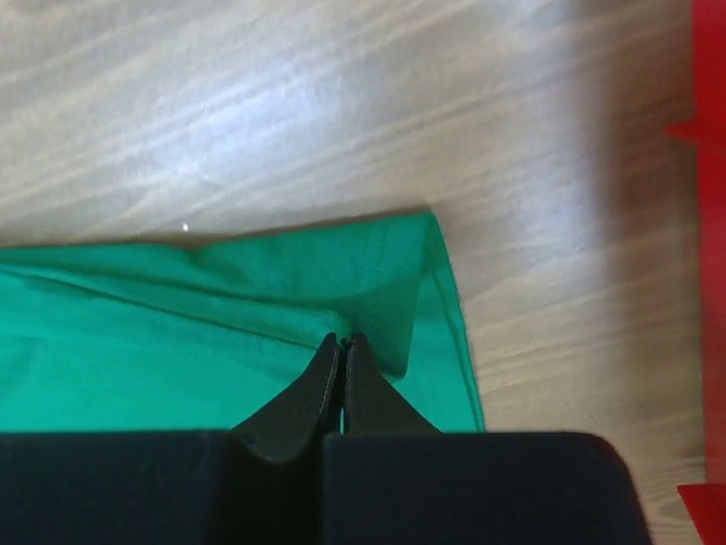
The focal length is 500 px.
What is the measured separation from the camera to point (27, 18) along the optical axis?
6.78 inches

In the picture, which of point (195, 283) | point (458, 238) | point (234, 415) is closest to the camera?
point (458, 238)

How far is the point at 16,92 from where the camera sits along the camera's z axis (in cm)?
18.4

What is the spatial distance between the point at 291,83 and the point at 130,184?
0.077 metres

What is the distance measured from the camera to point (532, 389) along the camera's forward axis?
200mm

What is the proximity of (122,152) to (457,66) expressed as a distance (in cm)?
12.7

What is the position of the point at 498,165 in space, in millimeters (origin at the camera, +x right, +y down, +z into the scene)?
(46, -36, 167)

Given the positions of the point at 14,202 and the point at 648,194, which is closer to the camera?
the point at 648,194

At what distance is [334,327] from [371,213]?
45 mm

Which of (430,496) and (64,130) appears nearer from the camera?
(430,496)

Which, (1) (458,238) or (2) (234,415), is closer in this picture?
(1) (458,238)

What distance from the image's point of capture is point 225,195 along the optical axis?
187mm

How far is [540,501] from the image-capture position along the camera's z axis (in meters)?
0.031

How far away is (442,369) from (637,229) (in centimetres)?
8.8

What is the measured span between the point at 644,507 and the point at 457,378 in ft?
0.355

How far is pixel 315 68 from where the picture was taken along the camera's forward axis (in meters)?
0.164

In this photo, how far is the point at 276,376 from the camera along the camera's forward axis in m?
0.216

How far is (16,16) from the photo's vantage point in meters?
0.172

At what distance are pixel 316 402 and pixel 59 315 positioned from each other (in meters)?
0.174

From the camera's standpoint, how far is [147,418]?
242 mm

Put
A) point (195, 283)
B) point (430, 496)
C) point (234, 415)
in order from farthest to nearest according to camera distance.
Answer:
point (234, 415) > point (195, 283) > point (430, 496)

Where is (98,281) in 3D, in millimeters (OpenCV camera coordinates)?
(-110, 4, 205)

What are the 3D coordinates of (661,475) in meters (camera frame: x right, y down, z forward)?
(0.128, 0.087, 0.207)
